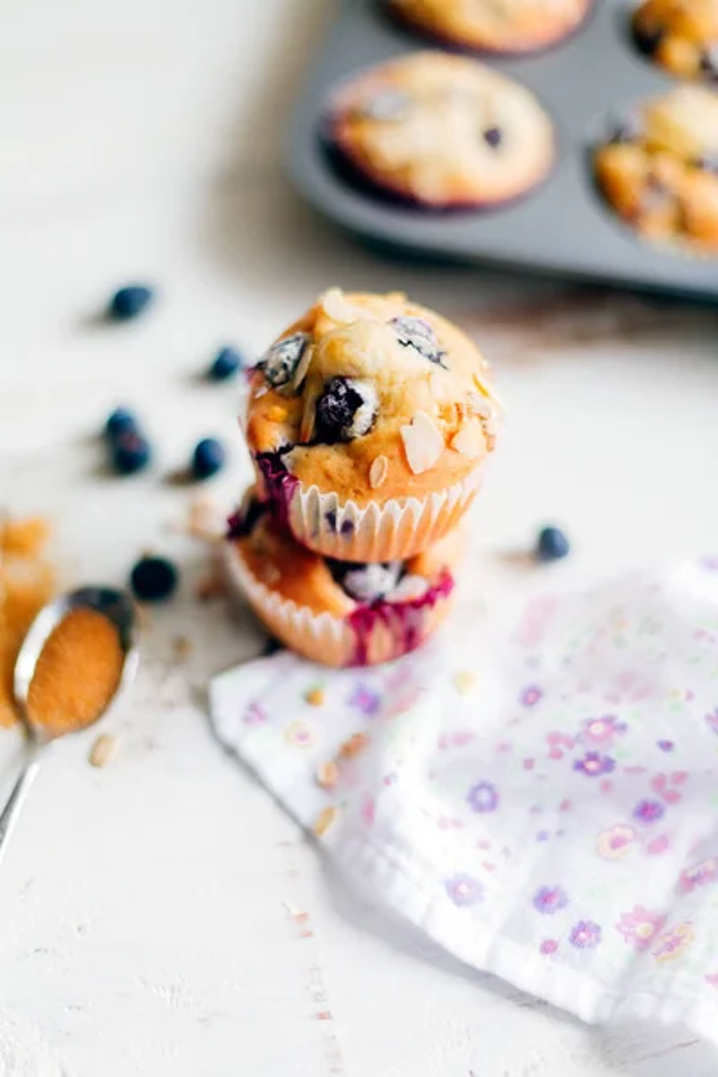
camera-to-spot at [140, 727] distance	516 mm
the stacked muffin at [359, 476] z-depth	468 mm
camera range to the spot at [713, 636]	508 mm
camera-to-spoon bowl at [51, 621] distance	523 mm
